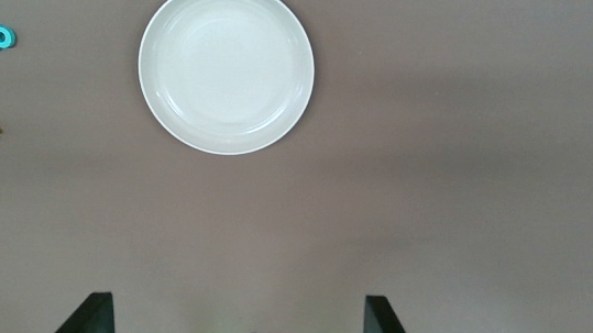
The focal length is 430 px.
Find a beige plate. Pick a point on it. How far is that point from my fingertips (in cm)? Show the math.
Where the fingertips would meet: pixel (243, 304), depth ~ 16.4 cm
Beige plate: pixel (224, 67), depth ~ 50.0 cm
Forward = object depth - fingertip depth = 50.0 - 16.4 = 33.6 cm
Right of the fingertips ~ -4.4 cm
Down from the fingertips ~ -15.7 cm
Distance = sqrt(forward**2 + right**2 + down**2) = sqrt(33.6**2 + (-4.4)**2 + (-15.7)**2) = 37.3 cm
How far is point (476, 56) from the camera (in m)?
0.50
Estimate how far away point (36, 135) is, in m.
0.53
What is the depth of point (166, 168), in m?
0.55
